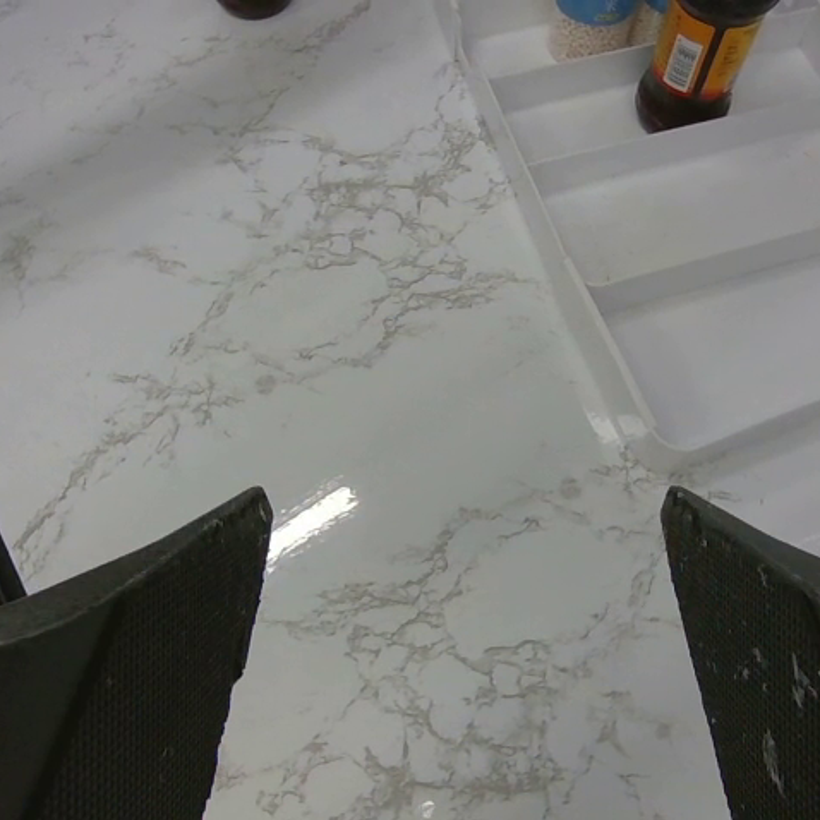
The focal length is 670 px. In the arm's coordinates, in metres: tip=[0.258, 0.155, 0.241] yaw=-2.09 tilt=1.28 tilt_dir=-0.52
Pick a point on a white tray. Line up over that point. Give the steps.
White tray: at (759, 266)
Spot straight below the gripper: (456, 626)
Gap right in the image ≈ 0.196 m
Gap up in the image ≈ 0.223 m
Image right, in the arm's axes = (cos(yaw), sin(yaw)) = (cos(-2.09), sin(-2.09)) = (-0.496, -0.868)
Image up, in the arm's axes = (-sin(yaw), cos(yaw)) = (0.868, -0.496)
Move = gap right × image right + gap up × image up = 0.196 × (-0.496, -0.868) + 0.223 × (0.868, -0.496) = (0.096, -0.281) m
Target = tip + move = (0.258, 0.155) + (0.096, -0.281) = (0.354, -0.126) m
Length of the move = √(0.096² + (-0.281)²) = 0.297 m
Lined up to begin with (within 0.02 m)? 0.297 ≥ 0.02, so no
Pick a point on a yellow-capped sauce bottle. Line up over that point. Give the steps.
Yellow-capped sauce bottle: at (705, 38)
Spot straight below the gripper: (456, 626)
Gap right in the image ≈ 0.148 m
Gap up in the image ≈ 0.329 m
Image right, in the arm's axes = (cos(yaw), sin(yaw)) = (cos(-2.09), sin(-2.09)) = (-0.496, -0.868)
Image up, in the arm's axes = (-sin(yaw), cos(yaw)) = (0.868, -0.496)
Move = gap right × image right + gap up × image up = 0.148 × (-0.496, -0.868) + 0.329 × (0.868, -0.496) = (0.212, -0.292) m
Target = tip + move = (0.258, 0.155) + (0.212, -0.292) = (0.470, -0.137) m
Length of the move = √(0.212² + (-0.292)²) = 0.361 m
Lined up to begin with (within 0.02 m)? 0.361 ≥ 0.02, so no
